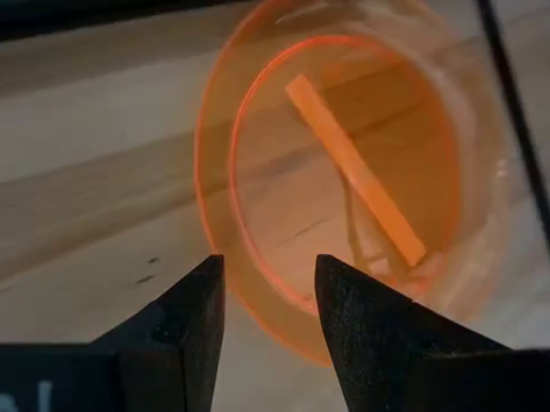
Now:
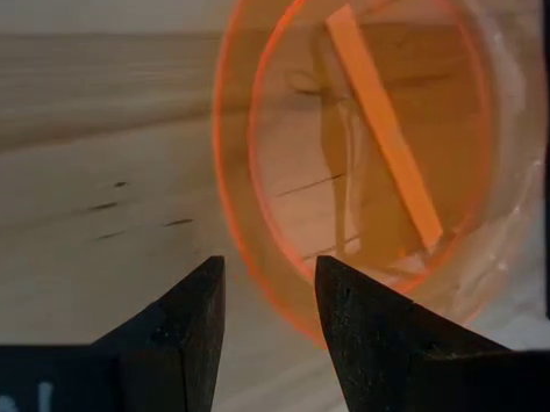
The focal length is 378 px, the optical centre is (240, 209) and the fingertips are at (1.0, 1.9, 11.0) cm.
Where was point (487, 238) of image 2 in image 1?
[468, 249]
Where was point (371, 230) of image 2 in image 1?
[361, 262]
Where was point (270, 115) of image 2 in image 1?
[256, 184]
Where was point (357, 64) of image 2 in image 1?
[322, 123]
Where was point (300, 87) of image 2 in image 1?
[278, 154]
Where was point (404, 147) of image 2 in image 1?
[376, 184]
